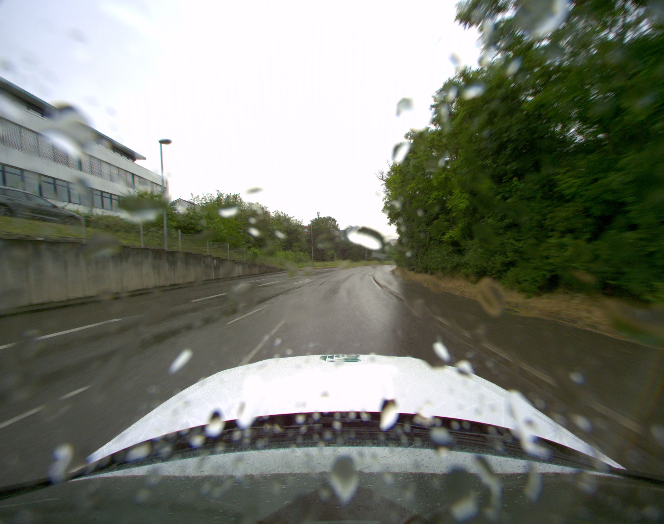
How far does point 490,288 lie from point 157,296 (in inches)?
606

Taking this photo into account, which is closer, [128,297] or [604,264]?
[604,264]

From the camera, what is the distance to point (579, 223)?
6162 mm

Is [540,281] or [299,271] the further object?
[299,271]

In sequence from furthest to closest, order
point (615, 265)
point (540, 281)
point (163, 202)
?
point (163, 202), point (540, 281), point (615, 265)

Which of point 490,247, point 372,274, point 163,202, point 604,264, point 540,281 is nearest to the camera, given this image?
point 604,264

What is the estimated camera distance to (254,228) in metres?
33.7

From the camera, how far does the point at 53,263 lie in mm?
8689

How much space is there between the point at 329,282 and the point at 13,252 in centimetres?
1360

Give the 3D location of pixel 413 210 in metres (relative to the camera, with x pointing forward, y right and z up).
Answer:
(20.84, 6.43, 4.12)

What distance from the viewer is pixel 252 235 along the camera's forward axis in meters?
33.5

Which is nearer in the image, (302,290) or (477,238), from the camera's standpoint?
(477,238)

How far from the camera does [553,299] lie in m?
6.17

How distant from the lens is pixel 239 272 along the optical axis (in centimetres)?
2100

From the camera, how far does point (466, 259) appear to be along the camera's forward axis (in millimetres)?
10129

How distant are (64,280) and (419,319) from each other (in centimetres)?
1228

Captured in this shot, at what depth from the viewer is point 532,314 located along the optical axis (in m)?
5.97

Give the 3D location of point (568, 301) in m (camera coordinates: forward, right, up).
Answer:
(5.78, 5.40, -0.95)

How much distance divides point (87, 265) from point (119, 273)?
129 cm

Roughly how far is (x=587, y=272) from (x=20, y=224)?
59.4ft

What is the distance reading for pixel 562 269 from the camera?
6.35 m

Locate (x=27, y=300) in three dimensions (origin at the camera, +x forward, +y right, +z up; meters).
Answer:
(7.99, -9.96, -1.26)

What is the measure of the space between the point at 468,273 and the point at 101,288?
15195 millimetres
